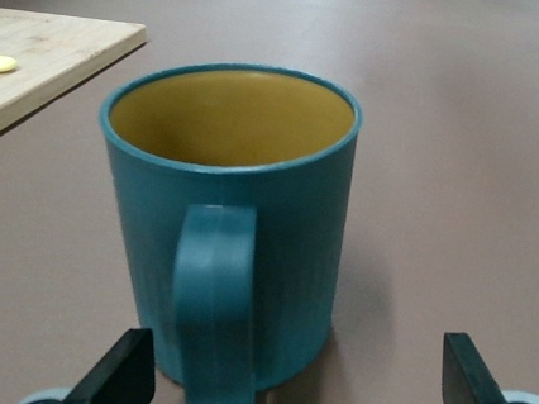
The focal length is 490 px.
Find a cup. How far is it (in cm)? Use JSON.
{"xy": [234, 214], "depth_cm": 12.5}
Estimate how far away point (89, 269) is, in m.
0.21
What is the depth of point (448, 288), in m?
0.23
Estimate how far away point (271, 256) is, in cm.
13.9
